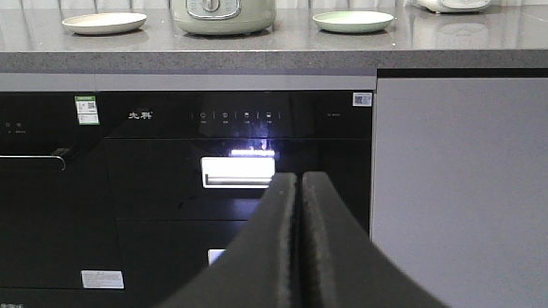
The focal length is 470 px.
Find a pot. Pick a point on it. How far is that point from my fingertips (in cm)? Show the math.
Where the fingertips would meet: at (301, 208), depth ≈ 12.0 cm
Pot: at (213, 6), depth ≈ 102.0 cm
Ahead = object depth − fingertip depth = 102.0 − 12.0 = 90.0 cm
Right of the fingertips ≈ -19.1 cm
Down from the fingertips ≈ -21.6 cm
Total distance = √(ahead² + right² + down²) = √(90.0² + (-19.1)² + (-21.6)²) = 94.5 cm
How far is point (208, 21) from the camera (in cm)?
103.8
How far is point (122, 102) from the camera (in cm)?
101.2
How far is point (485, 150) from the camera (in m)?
1.003
